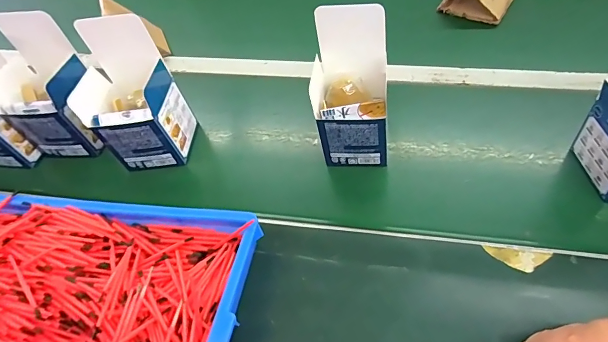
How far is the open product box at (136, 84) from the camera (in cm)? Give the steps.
Endpoints: (84, 18), (165, 166)
Physical size ≈ 21.6 cm
Apparent size = √((165 − 84)² + (166 − 18)²) = 169 px
Focal length ≈ 380 px
Distance from the camera = focal length × physical size ÷ apparent size = 380 × 21.6 ÷ 169 = 48.6 cm
